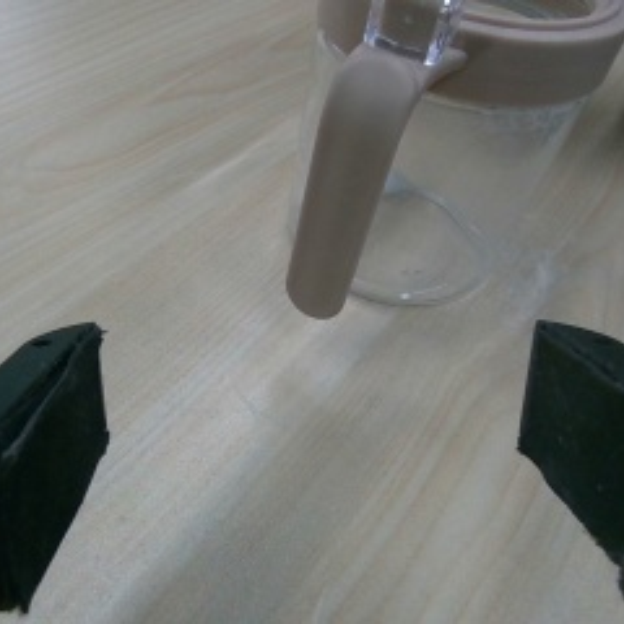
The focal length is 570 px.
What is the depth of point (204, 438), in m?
0.15
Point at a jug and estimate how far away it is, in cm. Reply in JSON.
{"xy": [456, 79], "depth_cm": 12.8}
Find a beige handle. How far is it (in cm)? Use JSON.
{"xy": [378, 84], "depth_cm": 11.4}
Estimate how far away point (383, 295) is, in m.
0.19
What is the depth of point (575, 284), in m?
0.21
